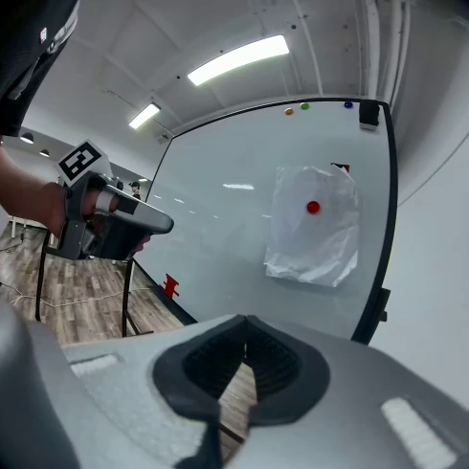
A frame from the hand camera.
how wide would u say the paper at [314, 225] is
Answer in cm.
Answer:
Probably around 21.4 centimetres.
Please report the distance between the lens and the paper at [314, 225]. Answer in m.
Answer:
About 0.326 metres.
